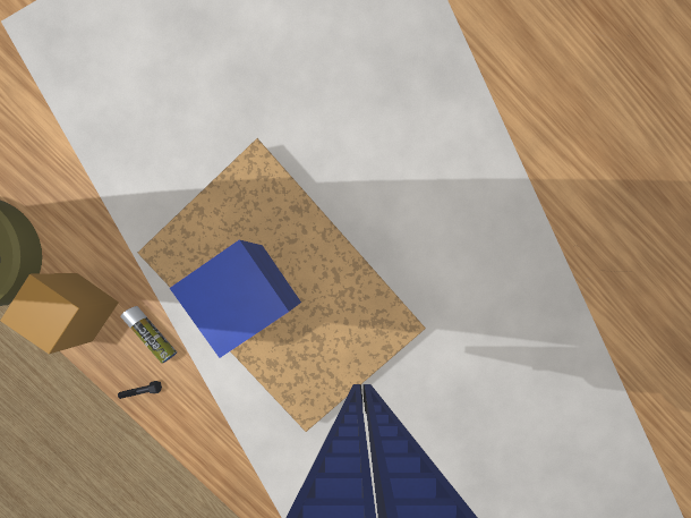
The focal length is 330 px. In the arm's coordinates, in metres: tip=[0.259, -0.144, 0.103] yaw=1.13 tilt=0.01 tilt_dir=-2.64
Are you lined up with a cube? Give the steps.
Cube: at (59, 311)
Spot straight below the gripper: (357, 346)
Error right in the picture: about -0.213 m
Error up in the picture: about 0.030 m
Picture right, in the arm's axes = (cos(yaw), sin(yaw)) = (cos(1.13), sin(1.13)) = (0.427, 0.904)
Picture up, in the arm's axes = (-sin(yaw), cos(yaw)) = (-0.904, 0.427)
Move = error right * picture right + error up * picture up = -0.213 * (0.427, 0.904) + 0.030 * (-0.904, 0.427) = (-0.118, -0.180) m
Goal = tip + move = (0.259, -0.144) + (-0.118, -0.180) = (0.141, -0.324) m
Length of the move = sqrt((-0.118)^2 + (-0.180)^2) = 0.215 m
Lined up (within 0.02 m)? 0.215 >= 0.02, so no
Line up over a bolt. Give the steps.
Bolt: at (151, 389)
Spot straight below the gripper: (357, 346)
Error right in the picture: about -0.170 m
Error up in the picture: about -0.039 m
Picture right, in the arm's axes = (cos(yaw), sin(yaw)) = (cos(1.13), sin(1.13)) = (0.427, 0.904)
Picture up, in the arm's axes = (-sin(yaw), cos(yaw)) = (-0.904, 0.427)
Move = error right * picture right + error up * picture up = -0.170 * (0.427, 0.904) + (-0.039) * (-0.904, 0.427) = (-0.037, -0.170) m
Goal = tip + move = (0.259, -0.144) + (-0.037, -0.170) = (0.222, -0.314) m
Length of the move = sqrt((-0.037)^2 + (-0.170)^2) = 0.174 m
Lined up to begin with (within 0.02 m)? 0.174 >= 0.02, so no
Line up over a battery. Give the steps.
Battery: at (148, 333)
Spot straight below the gripper: (357, 346)
Error right in the picture: about -0.167 m
Error up in the picture: about 0.007 m
Picture right, in the arm's axes = (cos(yaw), sin(yaw)) = (cos(1.13), sin(1.13)) = (0.427, 0.904)
Picture up, in the arm's axes = (-sin(yaw), cos(yaw)) = (-0.904, 0.427)
Move = error right * picture right + error up * picture up = -0.167 * (0.427, 0.904) + 0.007 * (-0.904, 0.427) = (-0.078, -0.148) m
Goal = tip + move = (0.259, -0.144) + (-0.078, -0.148) = (0.181, -0.292) m
Length of the move = sqrt((-0.078)^2 + (-0.148)^2) = 0.167 m
Lined up to begin with (within 0.02 m)? 0.167 >= 0.02, so no
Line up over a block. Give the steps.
Block: at (235, 295)
Spot straight below the gripper: (357, 346)
Error right in the picture: about -0.075 m
Error up in the picture: about 0.044 m
Picture right, in the arm's axes = (cos(yaw), sin(yaw)) = (cos(1.13), sin(1.13)) = (0.427, 0.904)
Picture up, in the arm's axes = (-sin(yaw), cos(yaw)) = (-0.904, 0.427)
Move = error right * picture right + error up * picture up = -0.075 * (0.427, 0.904) + 0.044 * (-0.904, 0.427) = (-0.072, -0.049) m
Goal = tip + move = (0.259, -0.144) + (-0.072, -0.049) = (0.187, -0.193) m
Length of the move = sqrt((-0.072)^2 + (-0.049)^2) = 0.087 m
Lined up to begin with (within 0.02 m)? 0.087 >= 0.02, so no
